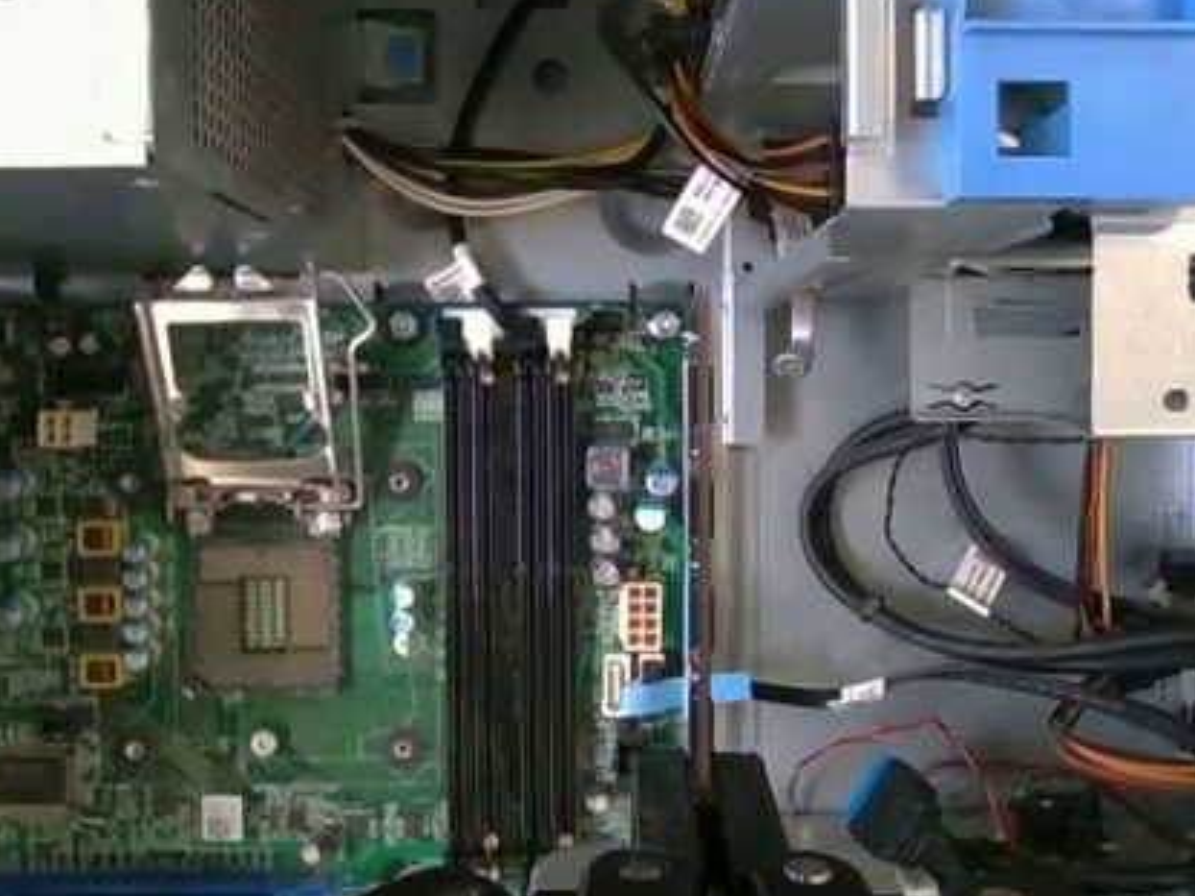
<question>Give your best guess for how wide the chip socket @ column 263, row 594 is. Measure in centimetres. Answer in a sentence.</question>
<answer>In reality, the chip socket @ column 263, row 594 is 3.9 centimetres wide.</answer>
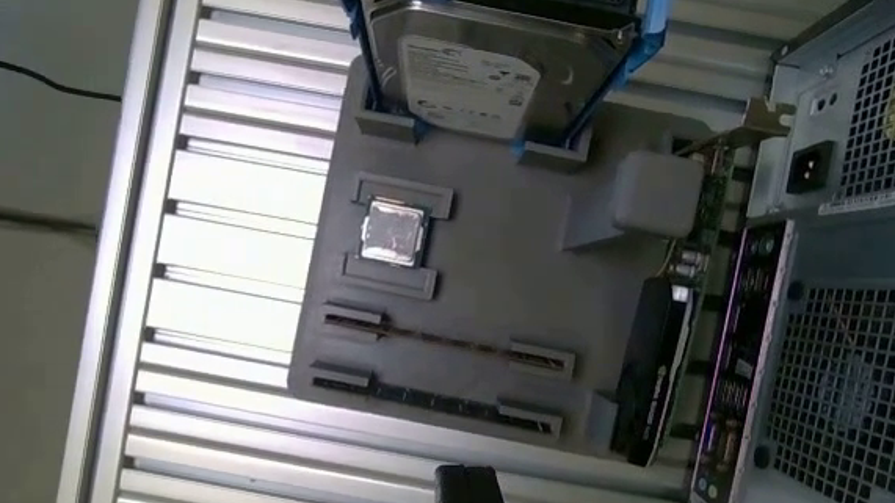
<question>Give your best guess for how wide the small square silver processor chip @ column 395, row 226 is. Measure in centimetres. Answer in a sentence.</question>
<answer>In reality, the small square silver processor chip @ column 395, row 226 is 3.6 centimetres wide.</answer>
